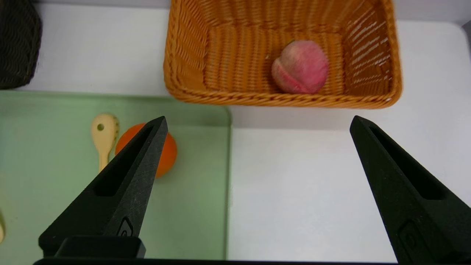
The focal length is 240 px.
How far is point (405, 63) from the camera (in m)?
0.404
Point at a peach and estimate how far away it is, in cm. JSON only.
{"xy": [300, 67], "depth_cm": 30.1}
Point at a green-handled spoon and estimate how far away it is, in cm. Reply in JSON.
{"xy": [103, 133], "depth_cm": 33.4}
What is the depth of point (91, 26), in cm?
40.1
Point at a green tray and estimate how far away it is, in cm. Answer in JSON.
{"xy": [48, 177], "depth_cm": 33.7}
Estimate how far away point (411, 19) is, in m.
0.422
